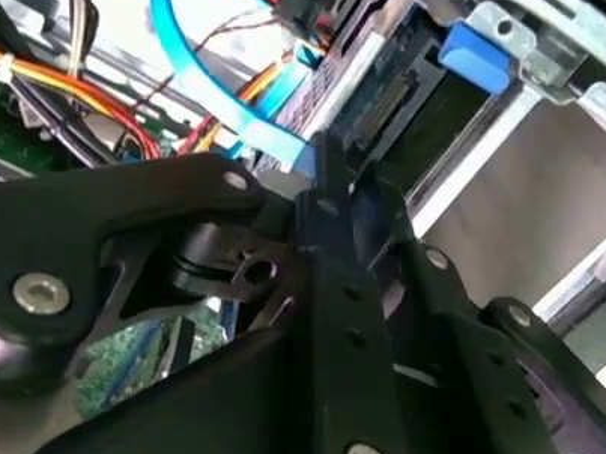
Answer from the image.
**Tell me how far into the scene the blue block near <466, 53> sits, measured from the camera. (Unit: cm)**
The blue block near <466, 53> sits about 13.4 cm away.

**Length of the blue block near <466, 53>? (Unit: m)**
It comes to about 0.017 m.

